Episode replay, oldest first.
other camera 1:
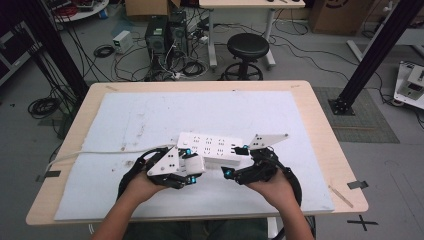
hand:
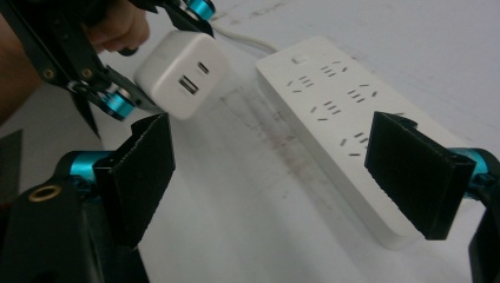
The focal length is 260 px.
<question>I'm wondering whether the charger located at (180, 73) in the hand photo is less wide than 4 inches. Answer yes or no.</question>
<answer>Yes.</answer>
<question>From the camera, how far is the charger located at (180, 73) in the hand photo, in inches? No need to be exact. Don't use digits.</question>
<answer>Five inches.</answer>
